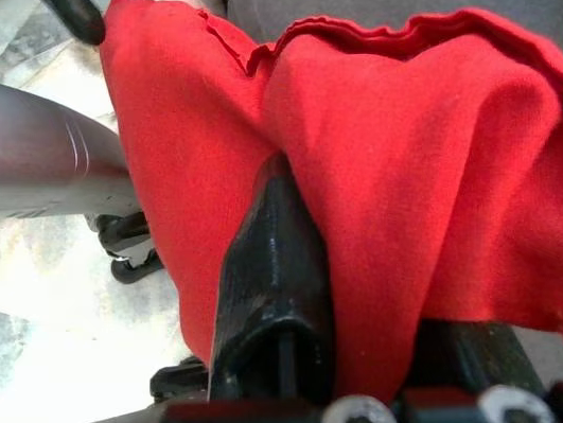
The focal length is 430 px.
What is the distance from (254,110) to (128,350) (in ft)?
2.509

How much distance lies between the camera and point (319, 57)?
0.244 feet

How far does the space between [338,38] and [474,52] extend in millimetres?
31

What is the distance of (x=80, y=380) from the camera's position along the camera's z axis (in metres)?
0.754

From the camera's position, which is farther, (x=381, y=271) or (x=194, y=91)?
(x=194, y=91)

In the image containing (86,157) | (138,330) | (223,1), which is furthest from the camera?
(138,330)

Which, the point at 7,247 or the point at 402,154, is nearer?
the point at 402,154

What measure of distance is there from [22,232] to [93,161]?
0.641 metres

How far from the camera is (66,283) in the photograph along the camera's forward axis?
0.809 meters

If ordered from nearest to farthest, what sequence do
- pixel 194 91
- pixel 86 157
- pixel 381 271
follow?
pixel 381 271
pixel 194 91
pixel 86 157

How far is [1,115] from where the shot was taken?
0.826 ft

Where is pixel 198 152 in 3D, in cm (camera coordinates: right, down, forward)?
(-2.3, -1.7, 11.8)

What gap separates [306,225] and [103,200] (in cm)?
34.1

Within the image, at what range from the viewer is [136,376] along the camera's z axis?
74.9cm

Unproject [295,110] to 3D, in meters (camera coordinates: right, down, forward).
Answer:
(0.002, -0.016, 0.068)

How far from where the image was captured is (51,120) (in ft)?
0.943

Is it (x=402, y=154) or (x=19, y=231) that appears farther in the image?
(x=19, y=231)

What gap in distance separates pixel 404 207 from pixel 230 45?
8.8 cm

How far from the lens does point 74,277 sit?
0.812m

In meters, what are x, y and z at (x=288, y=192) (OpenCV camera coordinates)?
(0.001, -0.003, 0.066)

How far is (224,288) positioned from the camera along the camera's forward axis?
63 millimetres

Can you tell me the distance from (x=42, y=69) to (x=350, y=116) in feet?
3.593

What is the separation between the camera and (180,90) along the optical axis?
0.121 m
